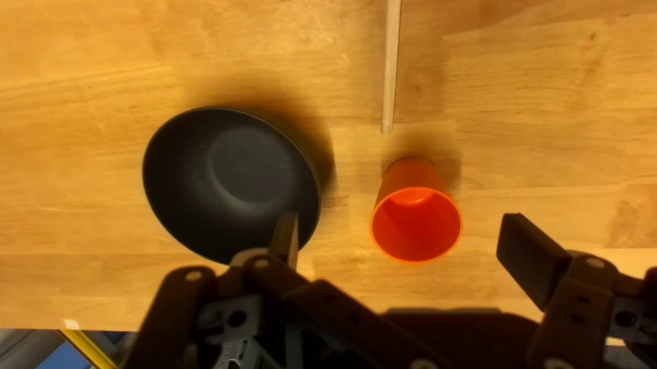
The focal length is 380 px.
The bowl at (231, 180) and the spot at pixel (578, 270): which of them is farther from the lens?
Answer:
The bowl at (231, 180).
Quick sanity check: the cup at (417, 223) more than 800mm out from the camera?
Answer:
No.
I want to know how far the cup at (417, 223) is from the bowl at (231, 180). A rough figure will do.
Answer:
20cm.
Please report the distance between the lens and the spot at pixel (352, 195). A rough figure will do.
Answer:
41cm.
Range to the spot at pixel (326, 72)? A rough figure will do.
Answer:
35cm.
